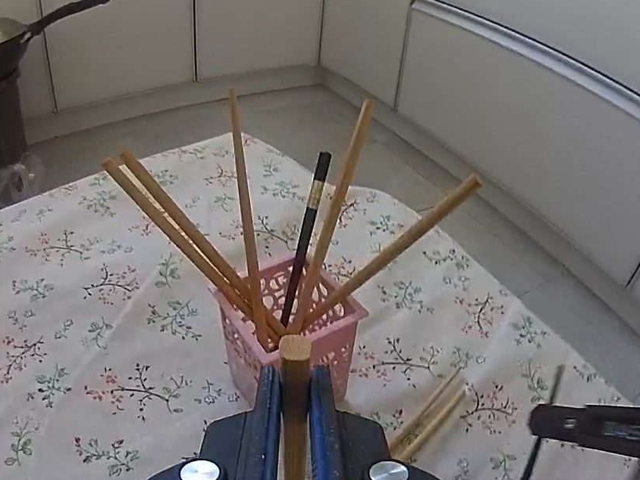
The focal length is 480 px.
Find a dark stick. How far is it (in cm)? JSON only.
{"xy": [308, 225], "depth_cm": 33.7}
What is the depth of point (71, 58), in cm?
105.6
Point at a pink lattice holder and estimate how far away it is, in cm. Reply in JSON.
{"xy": [330, 335], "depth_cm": 29.6}
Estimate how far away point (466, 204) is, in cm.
105.8
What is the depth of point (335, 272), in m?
0.480
